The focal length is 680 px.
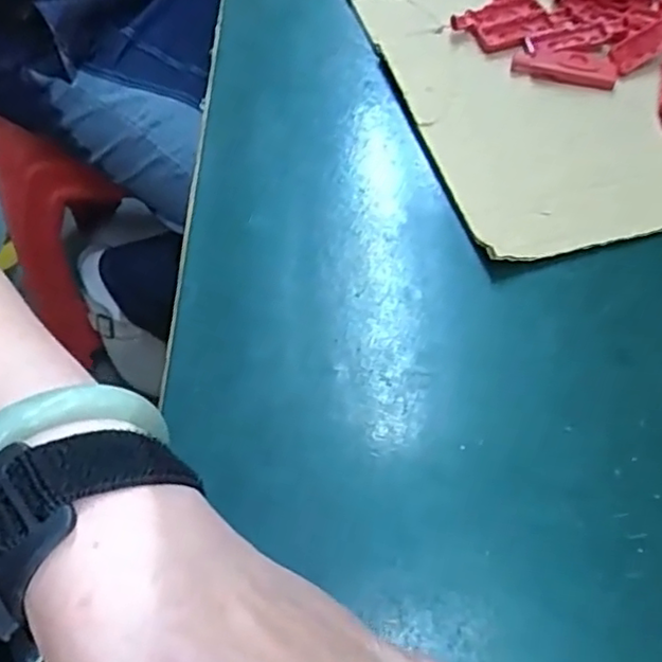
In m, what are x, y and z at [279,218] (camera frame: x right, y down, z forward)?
(-0.026, -0.055, 0.341)

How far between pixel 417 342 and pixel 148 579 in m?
0.168

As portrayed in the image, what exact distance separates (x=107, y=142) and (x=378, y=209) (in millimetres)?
413

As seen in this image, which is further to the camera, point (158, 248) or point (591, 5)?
point (158, 248)

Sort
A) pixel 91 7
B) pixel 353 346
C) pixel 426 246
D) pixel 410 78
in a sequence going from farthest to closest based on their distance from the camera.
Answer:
pixel 91 7 > pixel 410 78 > pixel 426 246 > pixel 353 346

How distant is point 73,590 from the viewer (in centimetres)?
16.1

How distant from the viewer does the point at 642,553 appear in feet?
0.818

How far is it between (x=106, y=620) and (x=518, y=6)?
0.399 meters

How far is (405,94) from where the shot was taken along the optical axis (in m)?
0.379

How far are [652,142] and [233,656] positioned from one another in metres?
0.323

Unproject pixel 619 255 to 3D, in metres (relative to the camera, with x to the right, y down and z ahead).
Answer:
(0.135, -0.035, 0.321)

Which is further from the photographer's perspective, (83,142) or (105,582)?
(83,142)

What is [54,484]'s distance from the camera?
17.0 centimetres

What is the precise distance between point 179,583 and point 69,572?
0.086 feet

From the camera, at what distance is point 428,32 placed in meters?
0.413

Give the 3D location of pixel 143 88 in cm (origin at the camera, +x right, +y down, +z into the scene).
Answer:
(-17.5, -22.5, 64.8)

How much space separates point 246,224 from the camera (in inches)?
13.36

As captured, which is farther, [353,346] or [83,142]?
[83,142]

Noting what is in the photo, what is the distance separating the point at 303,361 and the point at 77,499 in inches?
5.38

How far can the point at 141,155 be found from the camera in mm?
652

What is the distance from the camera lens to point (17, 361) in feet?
0.713

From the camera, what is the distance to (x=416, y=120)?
0.371 meters

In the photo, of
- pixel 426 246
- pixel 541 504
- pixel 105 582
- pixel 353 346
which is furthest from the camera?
pixel 426 246
